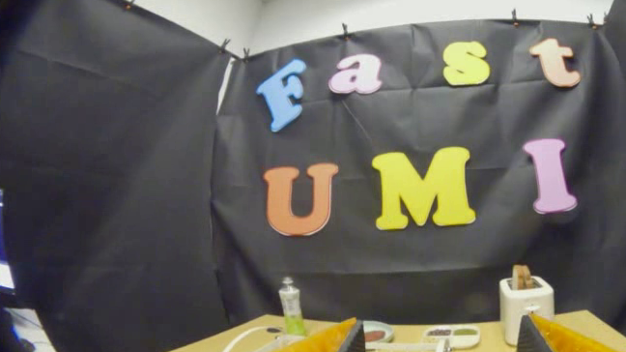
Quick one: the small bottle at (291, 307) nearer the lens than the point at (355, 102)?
Yes.

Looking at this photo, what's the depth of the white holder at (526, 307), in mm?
525 mm or so.

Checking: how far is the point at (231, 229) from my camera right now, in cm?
Estimated at 123.0 cm.

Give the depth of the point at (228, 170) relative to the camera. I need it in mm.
I'd say 1307 mm.

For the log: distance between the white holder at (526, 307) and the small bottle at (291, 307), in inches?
I'd say 25.1 in.

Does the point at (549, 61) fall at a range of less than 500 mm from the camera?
No.

